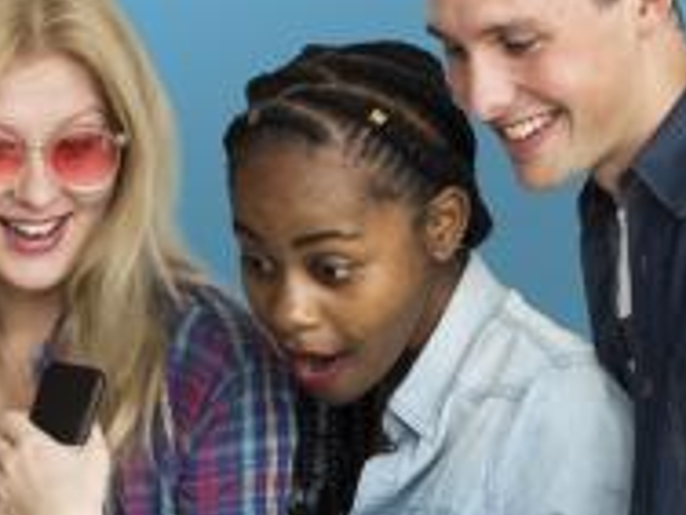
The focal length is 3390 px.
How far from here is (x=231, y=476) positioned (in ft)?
11.4

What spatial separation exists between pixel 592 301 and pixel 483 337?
0.13 m

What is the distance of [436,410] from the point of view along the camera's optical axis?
340 centimetres

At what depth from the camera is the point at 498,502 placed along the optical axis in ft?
11.1

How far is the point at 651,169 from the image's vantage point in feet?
10.6

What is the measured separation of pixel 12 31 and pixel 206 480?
20.4 inches

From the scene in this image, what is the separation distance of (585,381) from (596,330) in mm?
101

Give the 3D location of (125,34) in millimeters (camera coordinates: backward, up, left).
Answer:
(-3630, 239, 232)

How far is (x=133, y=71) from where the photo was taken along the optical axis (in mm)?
3612

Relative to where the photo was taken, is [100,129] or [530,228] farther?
[530,228]

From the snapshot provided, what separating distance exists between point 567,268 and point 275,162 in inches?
42.3

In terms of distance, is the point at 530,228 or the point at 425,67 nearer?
the point at 425,67

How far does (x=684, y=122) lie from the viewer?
324 centimetres

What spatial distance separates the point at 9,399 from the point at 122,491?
18 cm

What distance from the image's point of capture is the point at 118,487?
11.4 feet

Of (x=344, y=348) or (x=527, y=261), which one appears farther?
(x=527, y=261)

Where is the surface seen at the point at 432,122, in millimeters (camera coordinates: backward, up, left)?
(-3508, 139, -91)

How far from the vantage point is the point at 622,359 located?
3393 mm

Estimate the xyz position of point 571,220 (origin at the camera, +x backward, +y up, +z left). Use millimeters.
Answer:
(-4430, 47, -294)

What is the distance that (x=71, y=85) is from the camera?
3.57 meters

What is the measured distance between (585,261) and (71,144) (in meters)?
0.55
